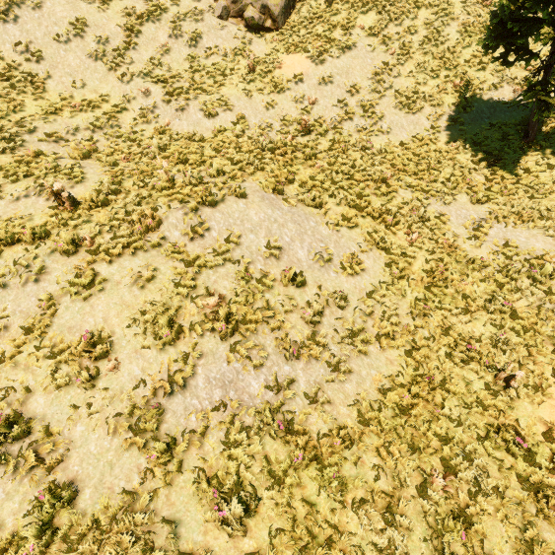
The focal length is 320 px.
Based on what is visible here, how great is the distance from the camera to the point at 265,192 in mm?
10263

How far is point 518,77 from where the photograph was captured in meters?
15.1

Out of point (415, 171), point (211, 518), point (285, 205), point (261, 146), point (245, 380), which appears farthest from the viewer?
point (415, 171)

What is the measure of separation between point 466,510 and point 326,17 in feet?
66.7

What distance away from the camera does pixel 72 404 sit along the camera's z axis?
225 inches

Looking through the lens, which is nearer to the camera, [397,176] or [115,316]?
[115,316]

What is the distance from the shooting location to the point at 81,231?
808 centimetres

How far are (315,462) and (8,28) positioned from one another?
63.6 feet

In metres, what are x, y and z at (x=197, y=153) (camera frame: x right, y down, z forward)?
(-2.98, -4.59, 11.88)

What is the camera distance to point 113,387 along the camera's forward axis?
19.6 ft

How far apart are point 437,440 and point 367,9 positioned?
759 inches

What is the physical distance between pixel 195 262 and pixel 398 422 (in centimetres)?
589

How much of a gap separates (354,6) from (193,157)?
12.4 m

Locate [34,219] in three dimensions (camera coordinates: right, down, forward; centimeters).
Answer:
(-646, -153, 837)

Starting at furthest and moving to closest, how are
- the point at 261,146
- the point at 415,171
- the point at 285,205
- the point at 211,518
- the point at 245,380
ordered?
the point at 415,171, the point at 261,146, the point at 285,205, the point at 245,380, the point at 211,518

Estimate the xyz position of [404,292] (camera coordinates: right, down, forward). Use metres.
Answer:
(3.63, 0.44, 9.08)

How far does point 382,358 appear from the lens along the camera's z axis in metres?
7.80

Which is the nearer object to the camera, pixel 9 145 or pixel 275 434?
pixel 275 434

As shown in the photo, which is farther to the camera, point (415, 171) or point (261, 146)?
point (415, 171)

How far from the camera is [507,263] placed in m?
9.95

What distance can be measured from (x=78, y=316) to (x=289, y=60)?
1453 centimetres

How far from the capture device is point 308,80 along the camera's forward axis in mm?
14784

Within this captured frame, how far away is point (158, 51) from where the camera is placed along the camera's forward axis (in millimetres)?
14711
